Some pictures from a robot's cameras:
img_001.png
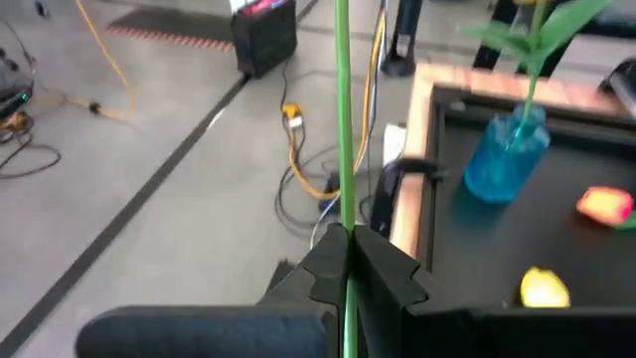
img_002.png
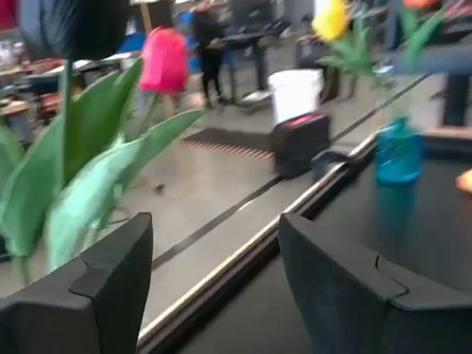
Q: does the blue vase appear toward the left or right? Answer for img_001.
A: Right
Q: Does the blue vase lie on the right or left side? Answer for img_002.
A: Right
